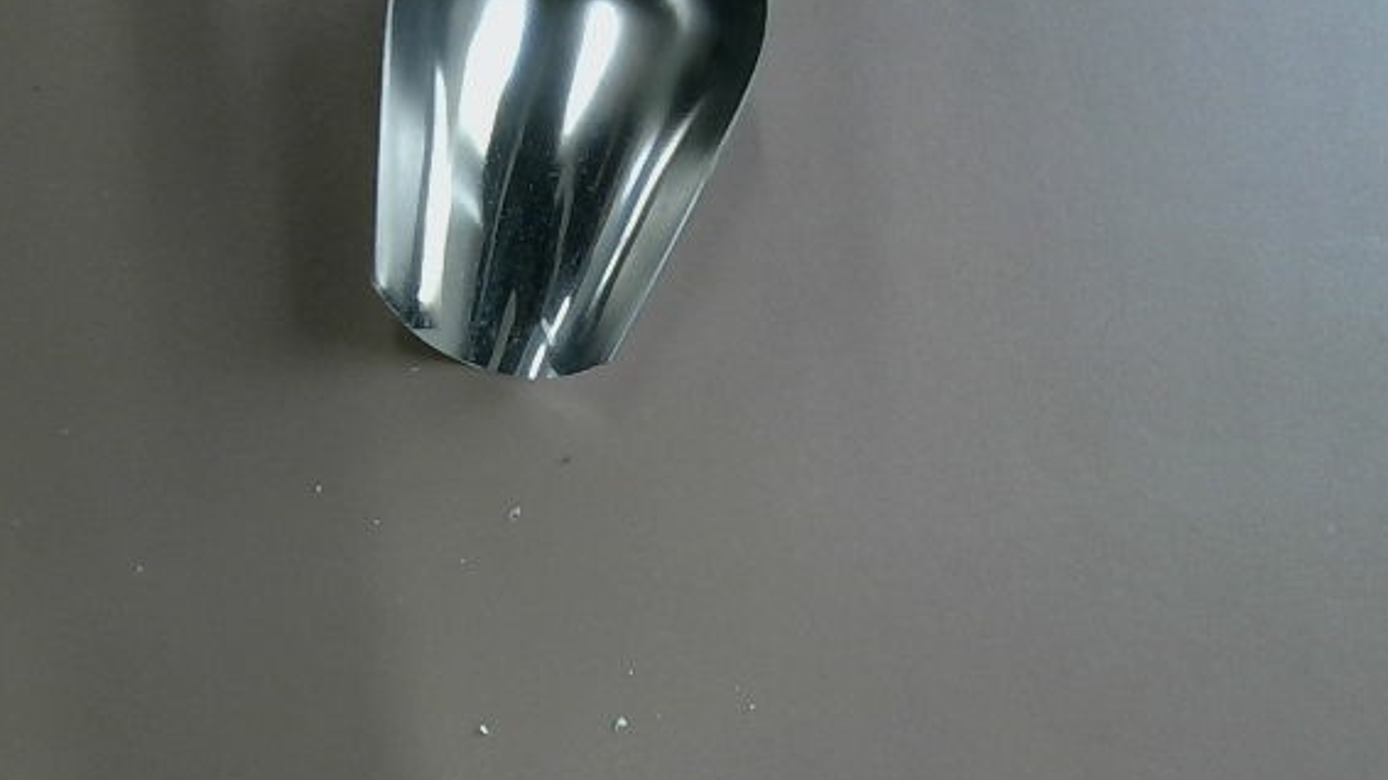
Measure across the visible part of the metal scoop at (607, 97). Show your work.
Physical size ≈ 9.2 cm
Edge pixels: (386, 69), (734, 113)
Size in the image = √((734 - 386)² + (113 - 69)²) = 351 px
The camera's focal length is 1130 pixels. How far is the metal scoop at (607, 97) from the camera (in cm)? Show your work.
Depth = focal length · physical size / size in the image = 1130 · 9.2 / 351 = 29.6 cm
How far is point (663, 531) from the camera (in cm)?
32.9
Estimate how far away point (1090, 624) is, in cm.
33.6
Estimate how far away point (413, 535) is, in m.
0.32
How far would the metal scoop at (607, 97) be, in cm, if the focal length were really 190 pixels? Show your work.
Depth = focal length · physical size / size in the image = 190 · 9.2 / 351 = 5.0 cm
